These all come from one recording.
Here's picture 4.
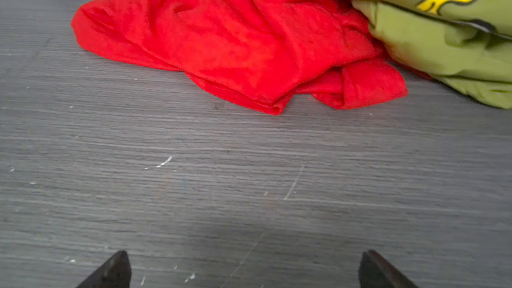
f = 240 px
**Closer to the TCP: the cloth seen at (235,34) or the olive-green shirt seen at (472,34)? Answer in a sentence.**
Of the two candidates, the cloth seen at (235,34) and the olive-green shirt seen at (472,34), the one nearest the TCP is the cloth.

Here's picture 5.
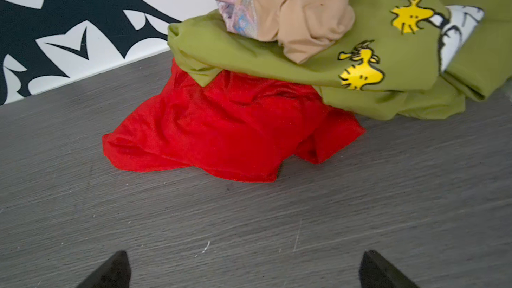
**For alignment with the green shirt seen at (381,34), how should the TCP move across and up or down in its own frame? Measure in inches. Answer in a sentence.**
To line the gripper up with the green shirt seen at (381,34), it should move 4.5 inches right and 2.5 inches up.

